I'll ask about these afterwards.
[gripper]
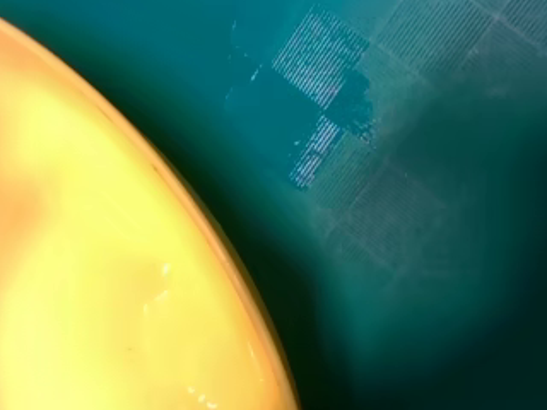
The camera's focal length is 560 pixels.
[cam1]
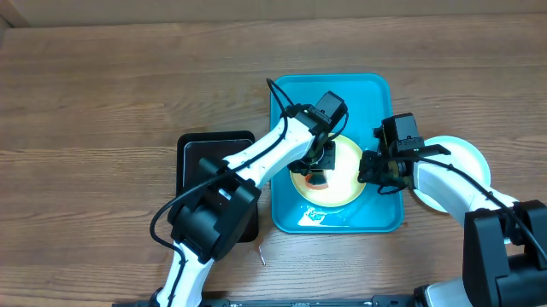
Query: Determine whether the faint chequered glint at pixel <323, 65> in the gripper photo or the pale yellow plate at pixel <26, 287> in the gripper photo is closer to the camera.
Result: Comparing the faint chequered glint at pixel <323, 65> in the gripper photo and the pale yellow plate at pixel <26, 287> in the gripper photo, the smaller distance from the camera belongs to the faint chequered glint.
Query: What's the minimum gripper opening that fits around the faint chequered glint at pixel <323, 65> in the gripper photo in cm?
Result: The width across the faint chequered glint at pixel <323, 65> in the gripper photo works out to 1.0 cm.
